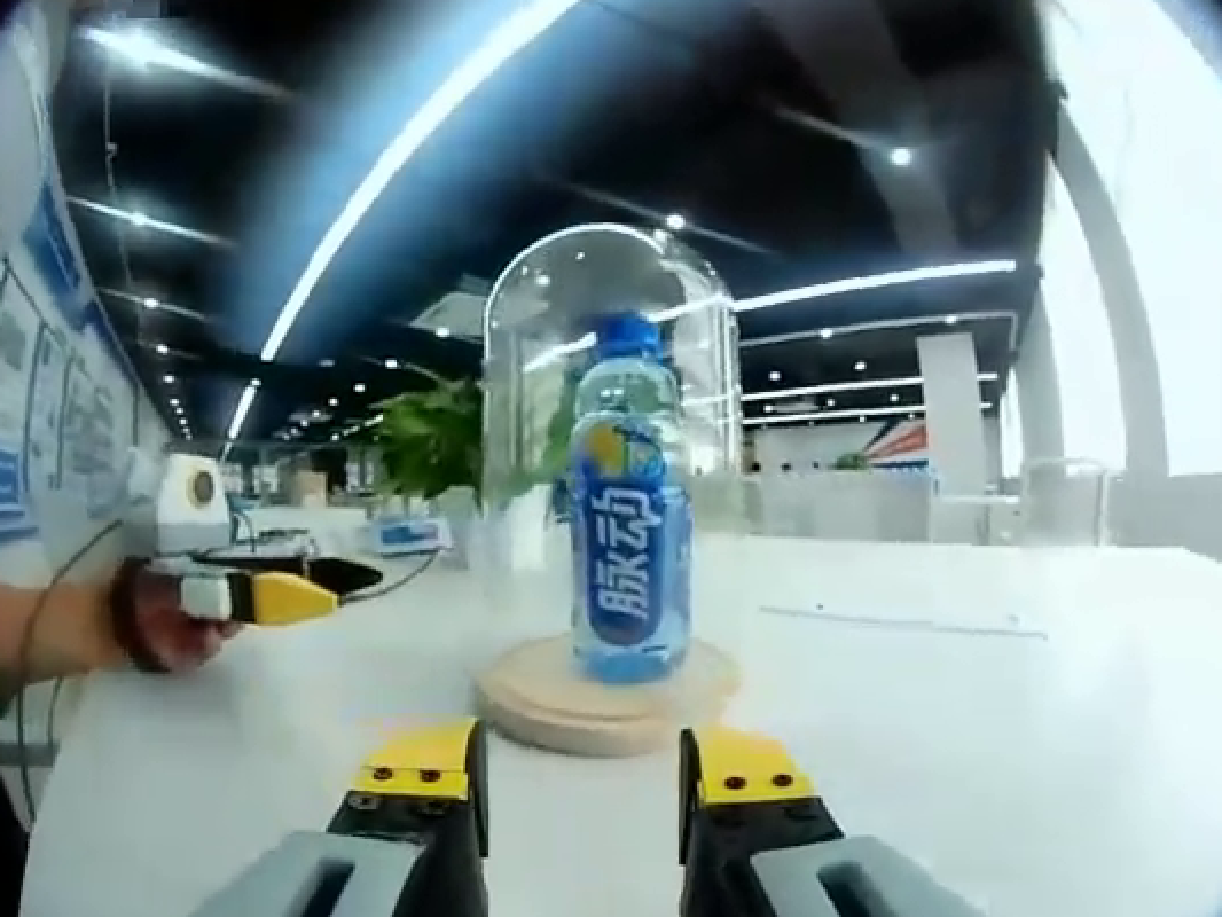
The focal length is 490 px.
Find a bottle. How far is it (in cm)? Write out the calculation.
Pixel: (629, 457)
Endpoints: (572, 499), (686, 499)
Apparent span = 686 - 572 = 114 px
Real span ≈ 6.2 cm
Distance = focal length * real span / apparent span = 490 * 6.2 / 114 = 26.6 cm
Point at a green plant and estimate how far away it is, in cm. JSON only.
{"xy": [432, 432], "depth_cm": 62.4}
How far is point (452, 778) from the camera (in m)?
0.07
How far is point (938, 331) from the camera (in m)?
4.06
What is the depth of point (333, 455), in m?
4.40
